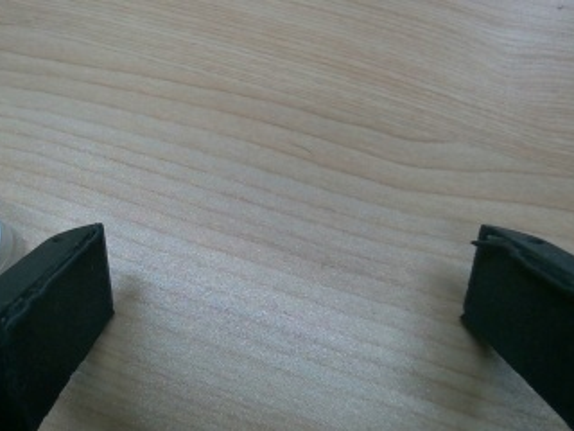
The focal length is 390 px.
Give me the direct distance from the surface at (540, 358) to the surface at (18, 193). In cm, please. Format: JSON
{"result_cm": 13.0}
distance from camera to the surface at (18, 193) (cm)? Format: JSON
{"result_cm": 10.7}
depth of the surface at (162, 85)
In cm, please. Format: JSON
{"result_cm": 13.0}
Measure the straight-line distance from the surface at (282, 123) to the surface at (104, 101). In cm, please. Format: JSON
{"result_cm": 6.0}
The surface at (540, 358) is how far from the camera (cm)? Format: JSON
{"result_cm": 6.8}
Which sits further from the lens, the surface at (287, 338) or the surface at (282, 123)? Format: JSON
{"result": "surface at (282, 123)"}
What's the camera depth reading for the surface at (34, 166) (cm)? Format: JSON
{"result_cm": 11.2}
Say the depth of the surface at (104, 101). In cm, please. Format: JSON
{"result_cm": 12.5}
